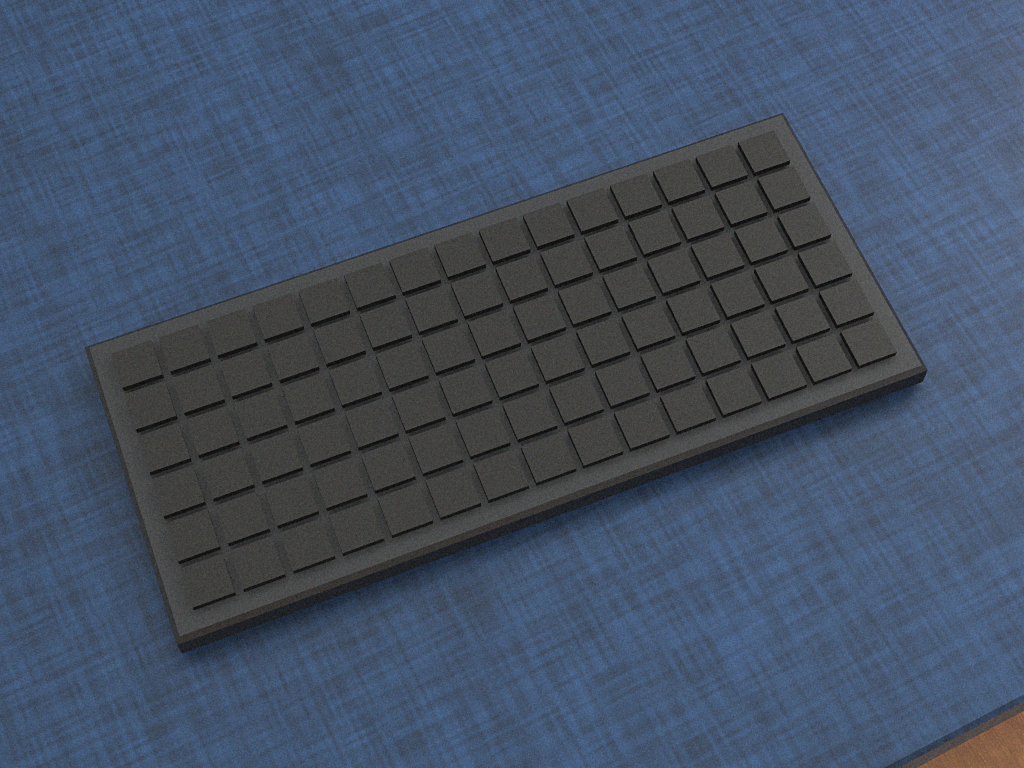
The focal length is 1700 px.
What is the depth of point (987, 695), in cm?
61.0
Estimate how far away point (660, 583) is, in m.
0.631
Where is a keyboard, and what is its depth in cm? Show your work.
Location: (491, 376)
Endpoints: (132, 500), (861, 252)
Apparent span = √((861 − 132)² + (500 − 252)²) = 770 px
True span ≈ 30.0 cm
Distance = focal length × true span / apparent span = 1700 × 30.0 / 770 = 66.2 cm
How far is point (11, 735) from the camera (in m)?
0.608
